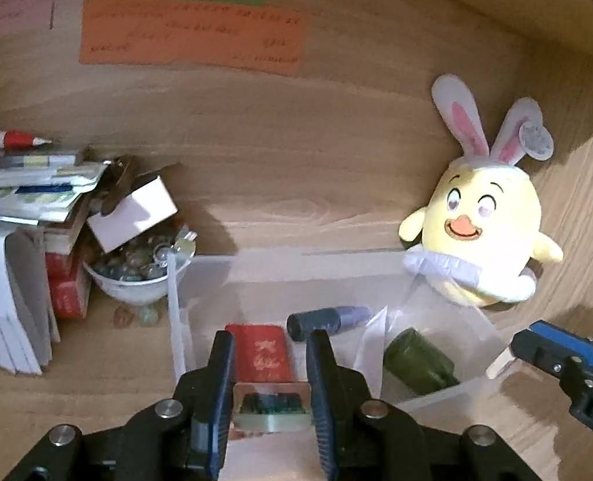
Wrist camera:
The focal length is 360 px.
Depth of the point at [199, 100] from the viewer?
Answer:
It's 12.2 inches away.
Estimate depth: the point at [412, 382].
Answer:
Looks like 10.8 inches.
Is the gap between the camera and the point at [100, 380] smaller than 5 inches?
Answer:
no
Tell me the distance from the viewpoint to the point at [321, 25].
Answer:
Close to 12.0 inches.
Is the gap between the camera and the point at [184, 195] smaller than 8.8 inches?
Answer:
no
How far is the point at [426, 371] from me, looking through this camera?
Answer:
It's 10.6 inches away.
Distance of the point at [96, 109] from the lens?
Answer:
It's about 10.9 inches away.
